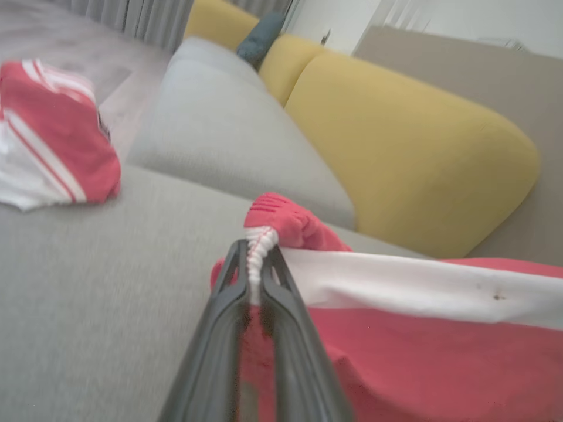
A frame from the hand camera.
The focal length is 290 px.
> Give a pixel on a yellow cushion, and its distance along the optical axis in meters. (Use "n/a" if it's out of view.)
column 405, row 147, 0.760 meters
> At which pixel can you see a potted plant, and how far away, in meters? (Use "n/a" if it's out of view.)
n/a
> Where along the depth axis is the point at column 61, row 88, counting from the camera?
0.258 meters
